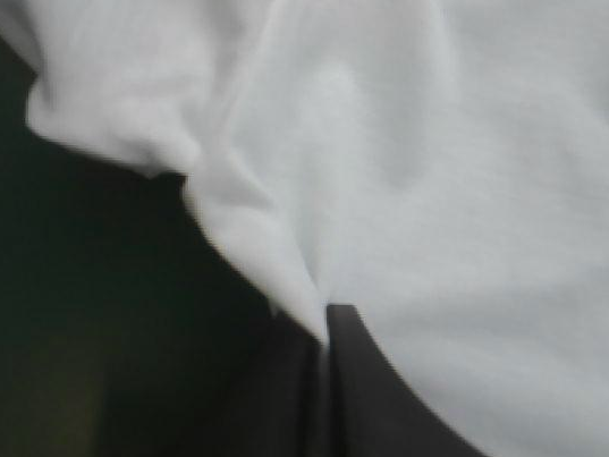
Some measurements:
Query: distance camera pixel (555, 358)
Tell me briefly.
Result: From the viewpoint of this photo, pixel (555, 358) is 13.0 cm away.
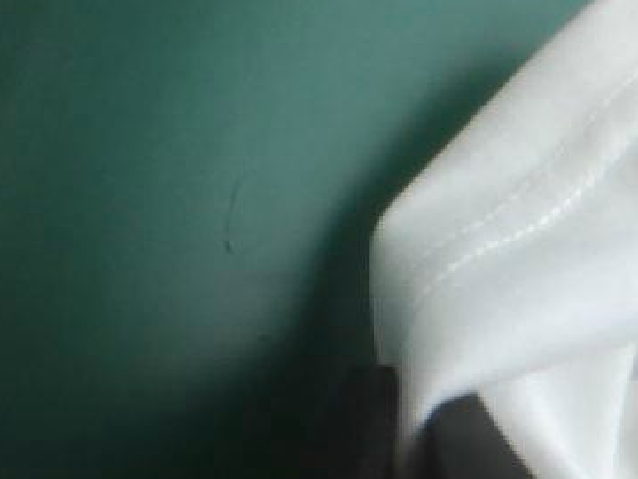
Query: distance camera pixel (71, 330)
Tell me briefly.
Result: From the viewpoint of this photo, pixel (71, 330) is 14.2 cm away.
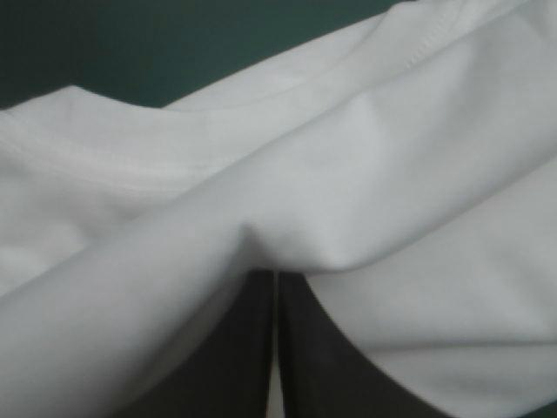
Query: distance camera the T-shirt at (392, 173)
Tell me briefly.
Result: From the viewpoint of this photo, the T-shirt at (392, 173) is 13.0 cm away.
